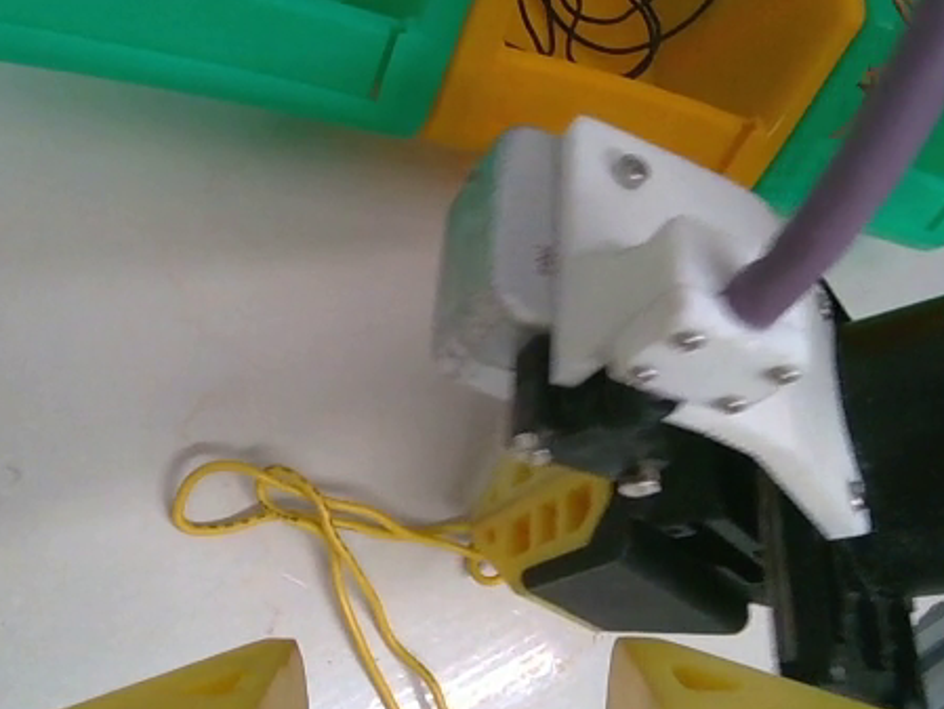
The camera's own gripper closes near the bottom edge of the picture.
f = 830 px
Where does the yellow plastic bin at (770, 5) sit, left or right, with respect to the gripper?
right

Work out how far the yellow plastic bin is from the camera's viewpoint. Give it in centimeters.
25.8 cm

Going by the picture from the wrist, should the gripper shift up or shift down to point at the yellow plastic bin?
up

